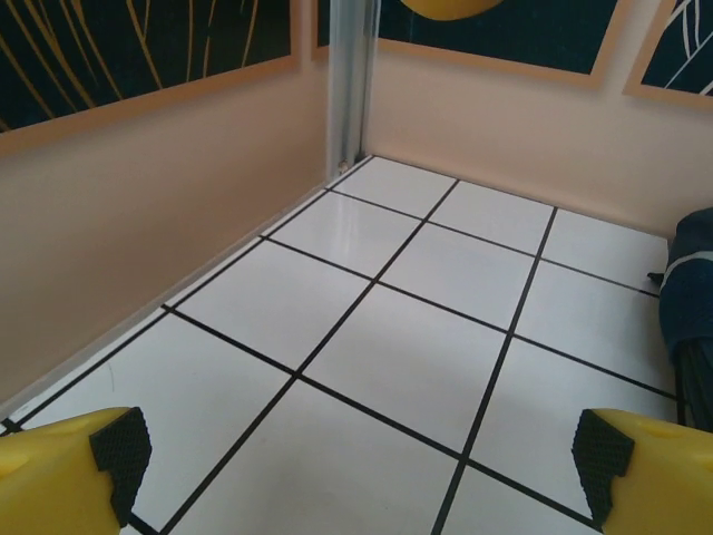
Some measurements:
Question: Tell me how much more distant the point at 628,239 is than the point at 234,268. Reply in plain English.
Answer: The point at 628,239 sits 6.5 cm further back.

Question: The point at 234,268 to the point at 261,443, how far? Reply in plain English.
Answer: Around 14.5 cm.

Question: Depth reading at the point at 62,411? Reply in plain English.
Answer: It's 22.4 cm away.

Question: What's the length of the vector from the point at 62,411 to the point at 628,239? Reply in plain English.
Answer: Looks like 44.1 cm.

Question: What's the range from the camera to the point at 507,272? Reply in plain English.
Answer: Its depth is about 34.1 cm.

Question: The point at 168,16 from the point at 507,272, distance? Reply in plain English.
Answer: That's roughly 29.9 cm.

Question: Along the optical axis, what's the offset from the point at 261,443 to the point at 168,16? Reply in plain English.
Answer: About 7.1 cm further away.

